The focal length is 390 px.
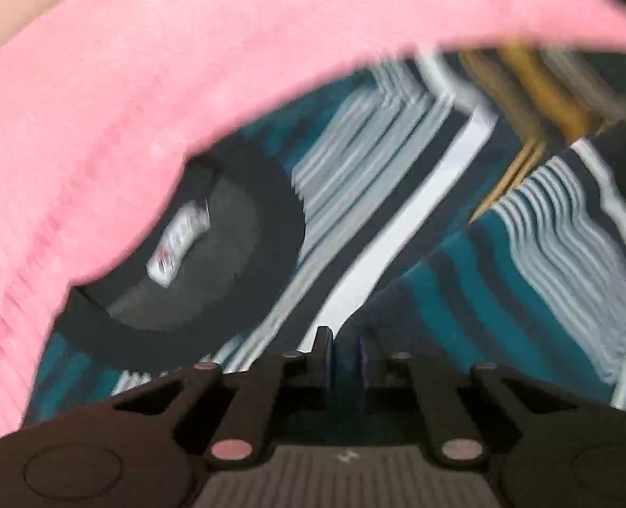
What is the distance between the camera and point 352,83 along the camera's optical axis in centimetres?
27.7

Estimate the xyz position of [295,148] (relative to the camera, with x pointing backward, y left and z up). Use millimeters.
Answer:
(-250, 12, 68)

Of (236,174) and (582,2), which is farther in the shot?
(582,2)

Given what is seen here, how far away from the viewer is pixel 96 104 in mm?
322

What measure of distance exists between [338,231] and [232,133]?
0.374 ft

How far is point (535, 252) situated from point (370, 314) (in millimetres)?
93

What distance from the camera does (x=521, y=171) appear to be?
22.0 cm

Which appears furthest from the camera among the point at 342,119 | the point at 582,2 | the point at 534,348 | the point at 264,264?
the point at 582,2

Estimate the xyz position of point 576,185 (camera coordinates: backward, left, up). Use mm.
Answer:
(-200, -160, 42)

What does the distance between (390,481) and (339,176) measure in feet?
0.643

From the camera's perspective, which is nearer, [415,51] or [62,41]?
[415,51]

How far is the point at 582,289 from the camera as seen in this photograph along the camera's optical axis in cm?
16.6

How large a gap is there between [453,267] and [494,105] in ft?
0.497

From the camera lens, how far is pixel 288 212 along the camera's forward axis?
226mm

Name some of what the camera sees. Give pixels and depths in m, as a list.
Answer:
- striped sweater (408, 181): 0.225 m
- pink bedspread (92, 92): 0.336 m

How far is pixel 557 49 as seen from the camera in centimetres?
28.8

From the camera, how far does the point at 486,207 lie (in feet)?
0.687

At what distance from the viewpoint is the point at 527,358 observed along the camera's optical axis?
0.153 m
